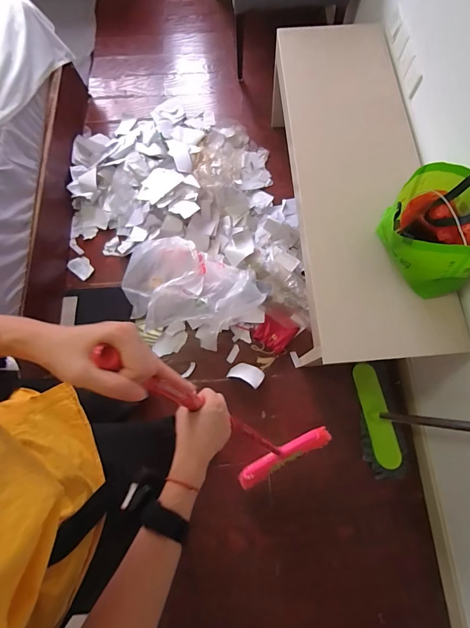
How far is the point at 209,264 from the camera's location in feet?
4.304

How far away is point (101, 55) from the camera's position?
1.805 m

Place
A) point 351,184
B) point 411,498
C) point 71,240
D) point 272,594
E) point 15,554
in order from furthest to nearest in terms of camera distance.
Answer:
point 71,240
point 351,184
point 411,498
point 272,594
point 15,554

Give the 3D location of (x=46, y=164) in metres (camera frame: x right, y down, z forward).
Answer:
(-0.814, -0.656, 1.406)

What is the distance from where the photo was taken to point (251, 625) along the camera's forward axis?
108.1 centimetres

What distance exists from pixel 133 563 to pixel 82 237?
4.748 ft

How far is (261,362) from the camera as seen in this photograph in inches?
52.30

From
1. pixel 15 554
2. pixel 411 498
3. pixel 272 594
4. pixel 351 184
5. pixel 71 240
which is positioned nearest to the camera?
pixel 15 554

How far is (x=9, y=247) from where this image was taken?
1.163 meters

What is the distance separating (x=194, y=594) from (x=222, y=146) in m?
1.830

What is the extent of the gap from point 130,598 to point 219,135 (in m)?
1.720

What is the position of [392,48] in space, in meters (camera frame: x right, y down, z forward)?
(0.560, -0.942, 1.024)

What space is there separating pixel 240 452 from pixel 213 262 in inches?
28.47

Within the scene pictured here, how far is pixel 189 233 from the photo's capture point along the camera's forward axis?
4.704 feet

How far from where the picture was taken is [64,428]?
47.5 cm

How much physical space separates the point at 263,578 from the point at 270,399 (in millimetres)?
547

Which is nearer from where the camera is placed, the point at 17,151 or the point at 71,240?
the point at 17,151

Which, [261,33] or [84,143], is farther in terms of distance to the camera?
[84,143]

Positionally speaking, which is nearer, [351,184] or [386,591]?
[386,591]

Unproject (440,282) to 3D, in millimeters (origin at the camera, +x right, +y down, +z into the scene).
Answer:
(546, -85, 820)

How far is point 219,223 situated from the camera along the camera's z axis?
4.678 feet

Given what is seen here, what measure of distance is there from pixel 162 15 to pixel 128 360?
97.40 inches

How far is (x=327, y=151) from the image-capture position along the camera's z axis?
54.64 inches
